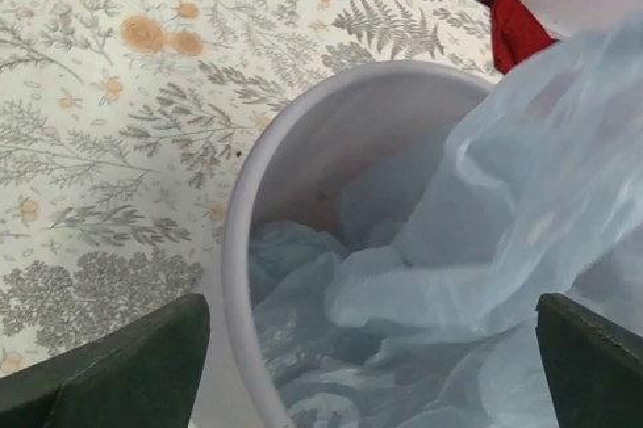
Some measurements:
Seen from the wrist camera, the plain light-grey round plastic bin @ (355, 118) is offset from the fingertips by 14 millimeters to the left.
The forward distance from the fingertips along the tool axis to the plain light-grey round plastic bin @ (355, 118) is 163 millimeters.
